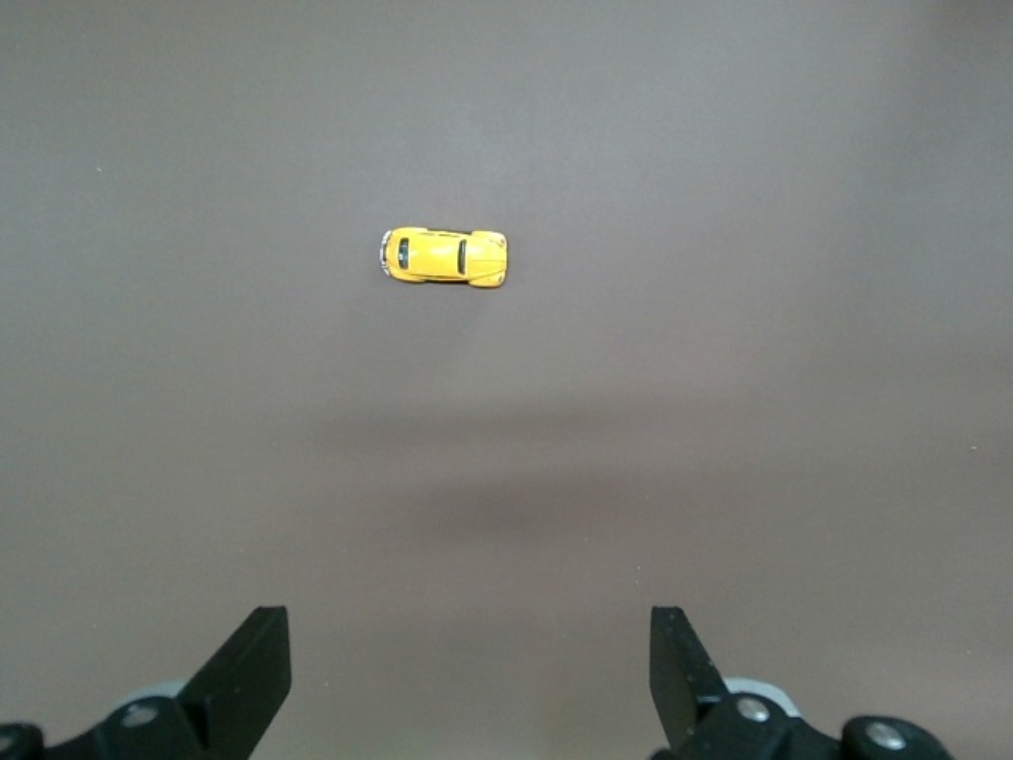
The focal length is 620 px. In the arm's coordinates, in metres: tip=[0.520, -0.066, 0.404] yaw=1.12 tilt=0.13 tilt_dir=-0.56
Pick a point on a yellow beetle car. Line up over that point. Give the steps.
Yellow beetle car: at (417, 254)
Spot straight below the gripper: (506, 358)
Error right in the image: about -0.072 m
Error up in the image: about 0.096 m
Image right, in the arm's axes = (cos(yaw), sin(yaw)) = (cos(1.12), sin(1.12)) = (0.436, 0.900)
Image up, in the arm's axes = (-sin(yaw), cos(yaw)) = (-0.900, 0.436)
Move = error right * image right + error up * image up = -0.072 * (0.436, 0.900) + 0.096 * (-0.900, 0.436) = (-0.118, -0.023) m
Goal = tip + move = (0.520, -0.066) + (-0.118, -0.023) = (0.402, -0.089) m
Distance to move = sqrt((-0.118)^2 + (-0.023)^2) = 0.120 m
Lined up before the move (within 0.02 m)? 0.120 >= 0.02, so no
